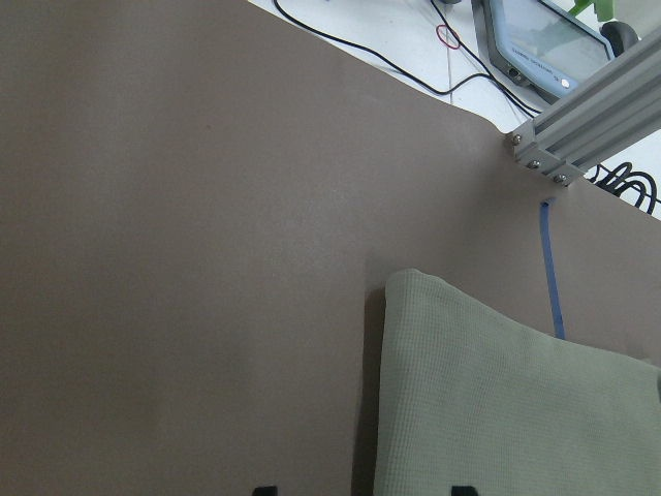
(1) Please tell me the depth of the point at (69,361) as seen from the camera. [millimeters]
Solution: It's 192 mm away.
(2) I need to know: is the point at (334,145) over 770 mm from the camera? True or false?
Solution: False
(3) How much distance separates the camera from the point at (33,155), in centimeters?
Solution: The camera is 21.7 cm from the point at (33,155).
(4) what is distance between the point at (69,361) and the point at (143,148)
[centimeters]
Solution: Roughly 11.0 cm in a straight line.
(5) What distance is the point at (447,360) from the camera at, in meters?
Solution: That's 0.275 m.
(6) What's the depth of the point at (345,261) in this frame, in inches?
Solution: 11.1 in or so.
